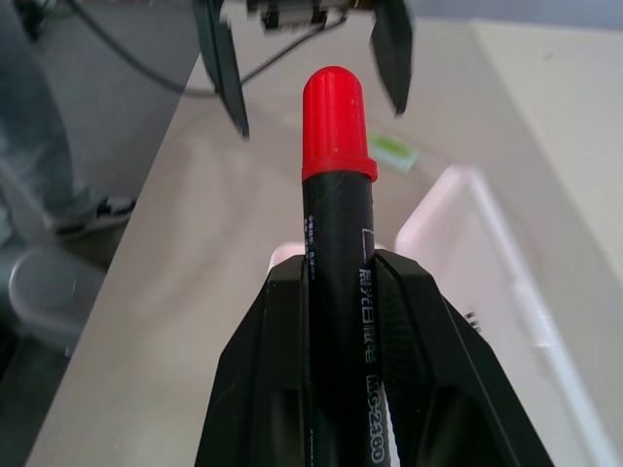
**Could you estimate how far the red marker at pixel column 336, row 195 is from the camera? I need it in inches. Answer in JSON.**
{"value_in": 3.7}

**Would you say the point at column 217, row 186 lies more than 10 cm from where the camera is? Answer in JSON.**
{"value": true}

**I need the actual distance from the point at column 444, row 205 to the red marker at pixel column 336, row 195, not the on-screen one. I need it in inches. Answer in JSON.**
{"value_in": 5.8}

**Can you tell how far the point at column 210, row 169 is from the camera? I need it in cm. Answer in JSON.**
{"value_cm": 32.2}

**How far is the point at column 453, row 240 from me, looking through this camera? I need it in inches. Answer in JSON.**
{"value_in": 8.3}

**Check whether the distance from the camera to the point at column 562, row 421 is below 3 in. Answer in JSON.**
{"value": false}

